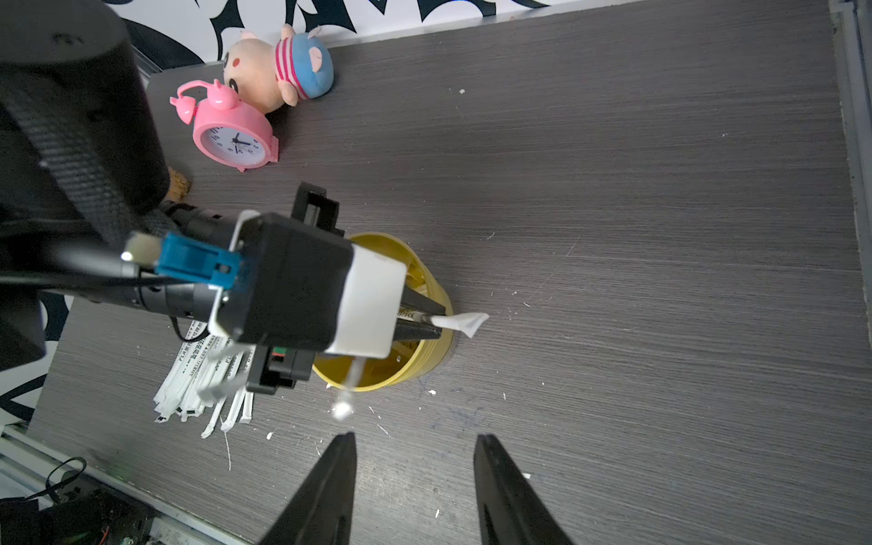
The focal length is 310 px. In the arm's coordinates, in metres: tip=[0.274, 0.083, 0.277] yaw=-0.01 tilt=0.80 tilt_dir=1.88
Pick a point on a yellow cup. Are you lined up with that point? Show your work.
Yellow cup: at (413, 358)
Going straight down, the gripper lands at: (495, 394)
Gap right in the picture ≈ -0.045 m
Gap up in the picture ≈ 0.031 m
Picture right, in the arm's axes = (cos(yaw), sin(yaw)) = (cos(-0.01), sin(-0.01)) = (1.000, -0.010)
Picture up, in the arm's axes = (-sin(yaw), cos(yaw)) = (0.010, 1.000)
Move = gap right · picture right + gap up · picture up = -0.045 · (1.000, -0.010) + 0.031 · (0.010, 1.000) = (-0.045, 0.031) m
New position = tip + move = (0.274, 0.083) + (-0.045, 0.031) = (0.229, 0.114) m
Distance to move = √((-0.045)² + 0.031²) = 0.055 m
Lined up (within 0.02 m)? 0.055 ≥ 0.02, so no
